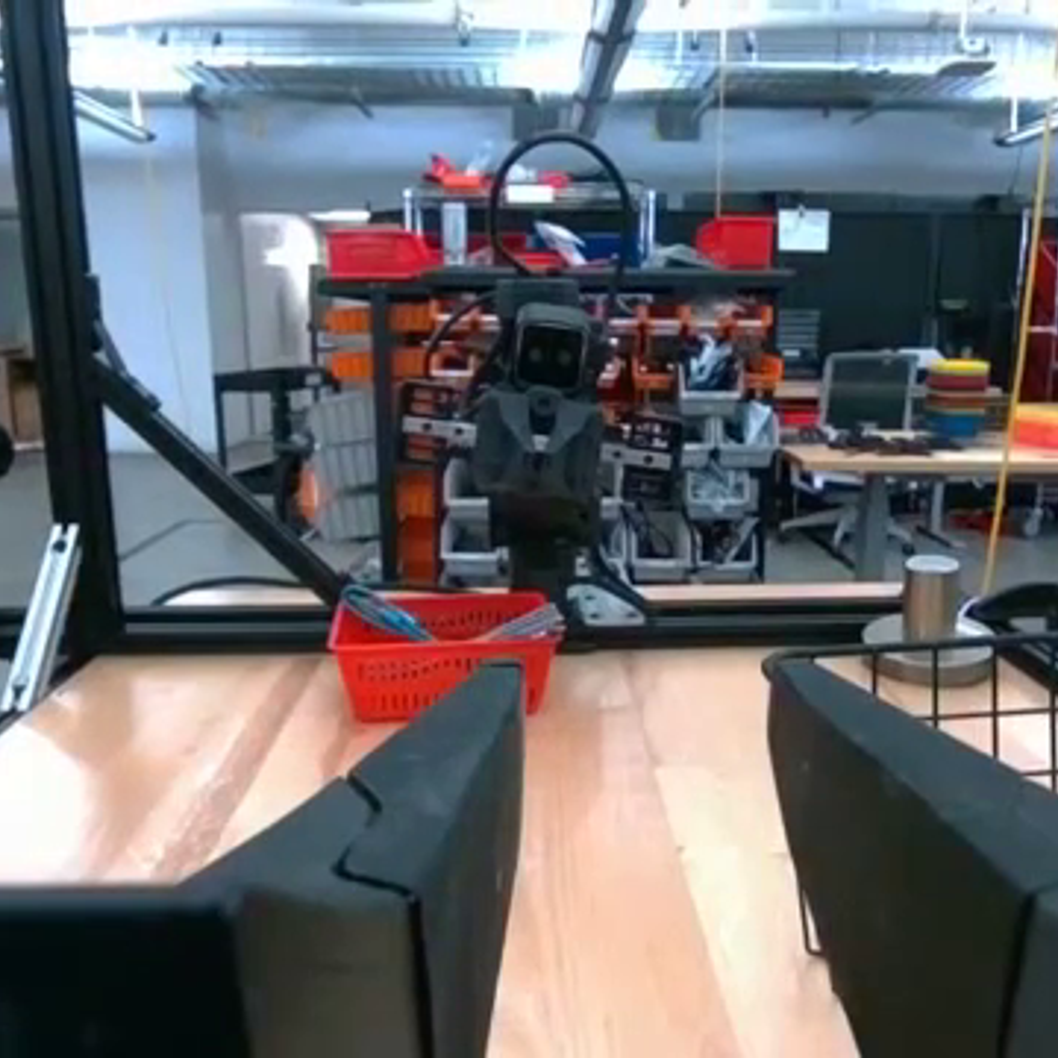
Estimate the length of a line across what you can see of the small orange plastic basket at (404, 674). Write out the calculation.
Real size ≈ 14.1 cm
Edge pixels: (340, 662), (557, 648)
Apparent size = √((557 − 340)² + (662 − 648)²) = 217 px
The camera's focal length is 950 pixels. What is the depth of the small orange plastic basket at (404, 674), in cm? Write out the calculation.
Distance = focal length × real size / apparent size = 950 × 14.1 / 217 = 61.7 cm
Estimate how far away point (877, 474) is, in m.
2.395
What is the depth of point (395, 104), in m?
5.184
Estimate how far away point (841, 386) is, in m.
4.691
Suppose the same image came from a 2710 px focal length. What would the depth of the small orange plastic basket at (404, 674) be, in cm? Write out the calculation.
Distance = focal length × real size / apparent size = 2710 × 14.1 / 217 = 176.1 cm
